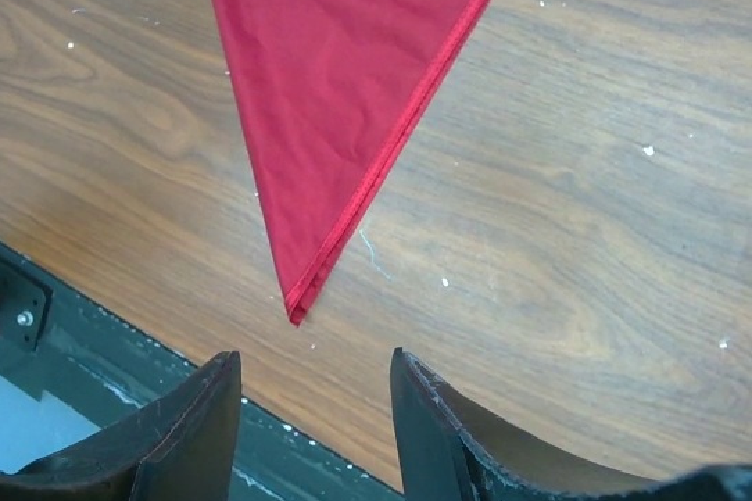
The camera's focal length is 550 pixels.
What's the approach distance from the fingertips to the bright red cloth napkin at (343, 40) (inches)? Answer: 10.8
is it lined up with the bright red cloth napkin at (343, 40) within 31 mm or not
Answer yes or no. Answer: No
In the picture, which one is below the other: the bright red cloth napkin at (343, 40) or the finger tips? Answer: The finger tips
